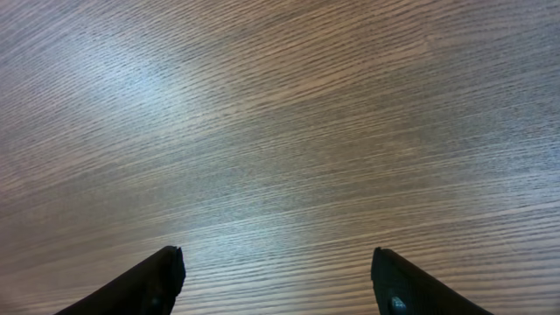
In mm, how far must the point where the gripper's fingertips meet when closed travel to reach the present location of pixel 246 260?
179

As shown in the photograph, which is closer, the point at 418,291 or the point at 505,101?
the point at 418,291

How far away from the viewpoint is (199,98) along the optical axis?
0.211 m

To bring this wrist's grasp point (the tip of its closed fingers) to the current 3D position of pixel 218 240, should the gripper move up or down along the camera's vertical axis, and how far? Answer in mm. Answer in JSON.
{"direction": "down", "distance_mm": 41}

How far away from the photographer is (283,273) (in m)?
0.259

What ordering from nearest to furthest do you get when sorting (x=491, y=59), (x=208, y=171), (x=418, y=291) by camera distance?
(x=418, y=291), (x=491, y=59), (x=208, y=171)

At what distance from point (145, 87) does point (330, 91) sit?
13.8 cm

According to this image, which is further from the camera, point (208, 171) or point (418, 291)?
point (208, 171)

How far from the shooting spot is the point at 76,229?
28.3cm

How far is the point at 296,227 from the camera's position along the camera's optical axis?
238 mm

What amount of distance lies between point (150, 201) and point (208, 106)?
0.109 m

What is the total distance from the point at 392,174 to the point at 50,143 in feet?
0.952

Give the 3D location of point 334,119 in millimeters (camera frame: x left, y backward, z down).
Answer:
(-40, -199, -26)

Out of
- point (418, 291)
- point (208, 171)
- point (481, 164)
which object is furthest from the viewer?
point (208, 171)

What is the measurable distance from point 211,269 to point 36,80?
221mm

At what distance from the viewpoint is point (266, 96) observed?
202 millimetres

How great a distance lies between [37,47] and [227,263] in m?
0.237

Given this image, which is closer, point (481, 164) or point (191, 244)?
point (481, 164)

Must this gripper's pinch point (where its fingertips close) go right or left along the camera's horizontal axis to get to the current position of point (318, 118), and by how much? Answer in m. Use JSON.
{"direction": "right", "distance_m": 0.030}

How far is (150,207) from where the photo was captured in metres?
0.257

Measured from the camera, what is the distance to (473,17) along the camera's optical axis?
6.46 inches

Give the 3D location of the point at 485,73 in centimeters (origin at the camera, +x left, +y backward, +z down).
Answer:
(-12.8, -17.3, -5.1)

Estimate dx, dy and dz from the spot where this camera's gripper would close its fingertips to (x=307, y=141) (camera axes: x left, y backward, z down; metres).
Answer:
(-0.022, -0.114, -0.046)

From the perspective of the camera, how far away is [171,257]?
0.087 meters

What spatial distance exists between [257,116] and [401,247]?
15.5 cm

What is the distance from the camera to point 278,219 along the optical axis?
0.238 metres

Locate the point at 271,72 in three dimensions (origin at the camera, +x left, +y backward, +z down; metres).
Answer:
(0.004, -0.195, -0.058)
